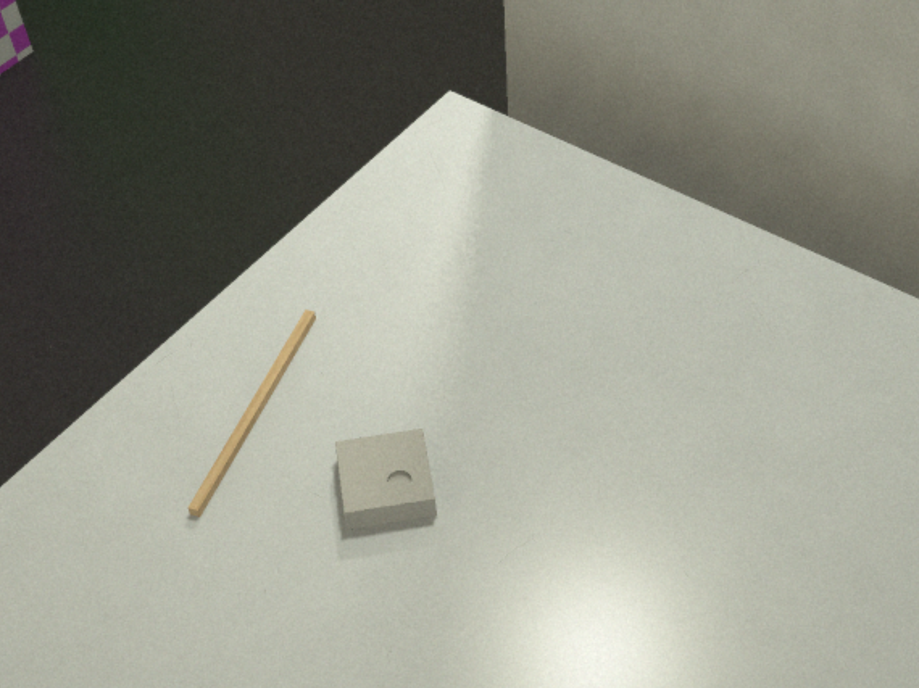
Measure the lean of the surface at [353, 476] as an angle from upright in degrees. 90
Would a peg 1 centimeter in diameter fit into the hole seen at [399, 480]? yep
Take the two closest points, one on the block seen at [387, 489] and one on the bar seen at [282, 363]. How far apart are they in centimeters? 8
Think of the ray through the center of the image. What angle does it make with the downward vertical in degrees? 42
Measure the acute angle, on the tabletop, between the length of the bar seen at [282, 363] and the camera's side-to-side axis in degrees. 69
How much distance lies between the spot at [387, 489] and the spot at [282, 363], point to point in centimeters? 16
